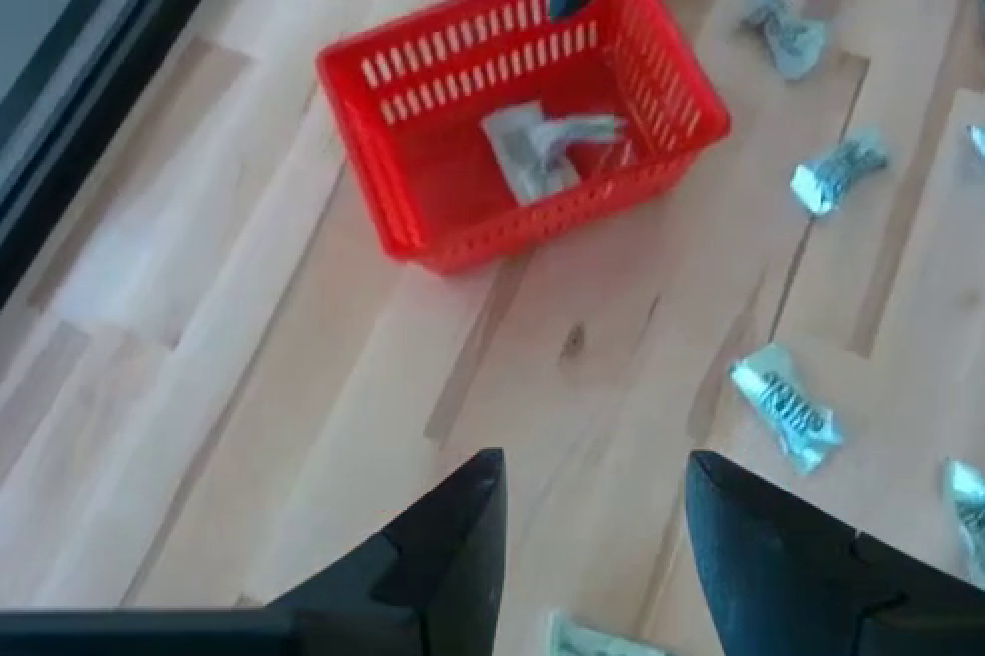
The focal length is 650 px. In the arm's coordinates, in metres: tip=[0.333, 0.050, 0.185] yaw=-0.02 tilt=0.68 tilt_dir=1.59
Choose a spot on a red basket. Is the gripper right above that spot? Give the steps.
Red basket: at (469, 58)
Spot straight below the gripper: (579, 544)
Offset right in the image ≈ -0.049 m
Offset up in the image ≈ 0.226 m
Image right, in the arm's axes = (cos(yaw), sin(yaw)) = (cos(-0.02), sin(-0.02)) = (1.000, -0.020)
Image up, in the arm's axes = (-sin(yaw), cos(yaw)) = (0.020, 1.000)
Move = offset right × image right + offset up × image up = -0.049 × (1.000, -0.020) + 0.226 × (0.020, 1.000) = (-0.044, 0.227) m
Target = tip + move = (0.333, 0.050) + (-0.044, 0.227) = (0.289, 0.277) m
Distance to move = √((-0.044)² + 0.227²) = 0.231 m
Lined up (within 0.02 m)? 0.231 ≥ 0.02, so no
